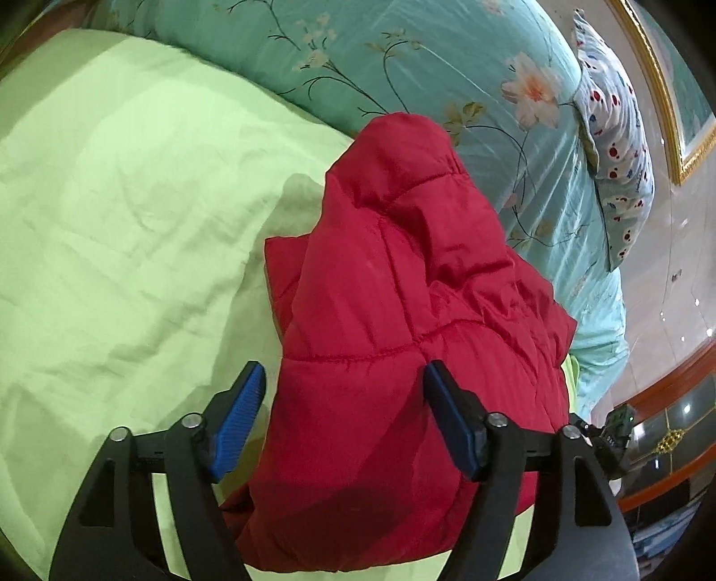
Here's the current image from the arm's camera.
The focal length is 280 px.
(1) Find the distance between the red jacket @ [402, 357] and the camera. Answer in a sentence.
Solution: Its depth is about 11.3 centimetres.
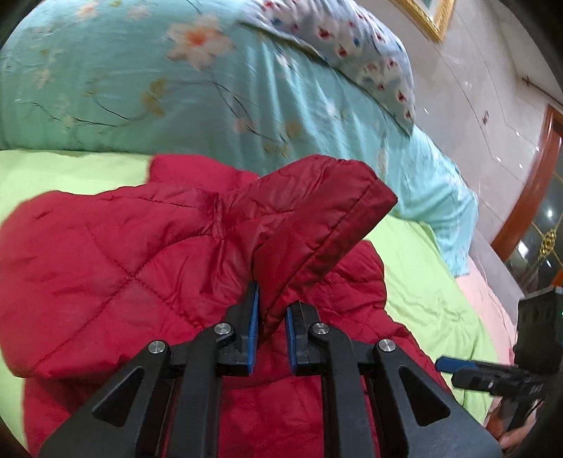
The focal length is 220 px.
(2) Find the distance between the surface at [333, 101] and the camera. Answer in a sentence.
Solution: Its depth is about 39.2 centimetres.
